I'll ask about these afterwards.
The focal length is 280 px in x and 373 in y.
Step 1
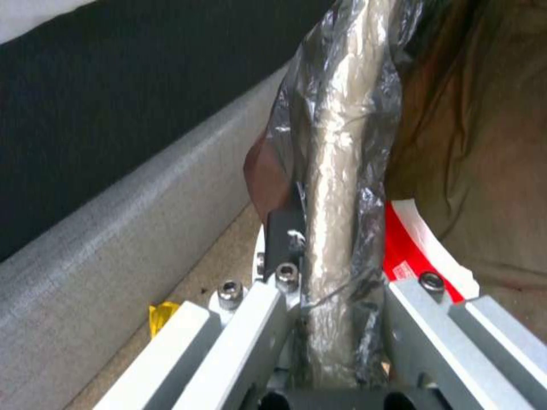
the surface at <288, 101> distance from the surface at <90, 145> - 19.4 cm
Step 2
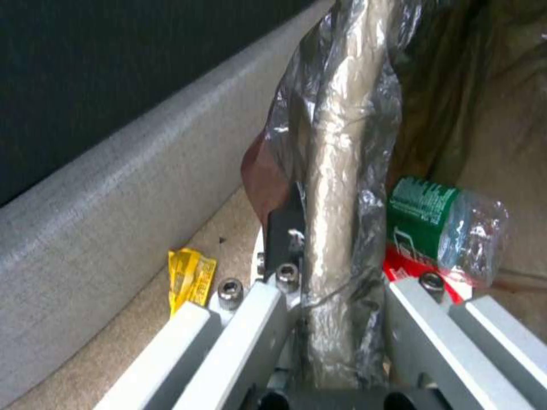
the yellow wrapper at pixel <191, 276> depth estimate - 38.9 cm
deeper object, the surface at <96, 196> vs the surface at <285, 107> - The surface at <96, 196>
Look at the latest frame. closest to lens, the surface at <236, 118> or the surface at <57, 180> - The surface at <57, 180>
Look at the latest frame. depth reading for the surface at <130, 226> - 31.5 cm
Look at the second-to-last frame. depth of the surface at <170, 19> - 24.2 cm
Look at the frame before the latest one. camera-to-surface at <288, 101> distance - 15.0 cm
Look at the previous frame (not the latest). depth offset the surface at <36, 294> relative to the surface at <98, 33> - 4.6 cm
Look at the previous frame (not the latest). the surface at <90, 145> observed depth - 24.4 cm
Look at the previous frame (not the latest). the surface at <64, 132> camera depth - 22.4 cm
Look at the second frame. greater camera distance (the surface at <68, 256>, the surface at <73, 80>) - The surface at <68, 256>
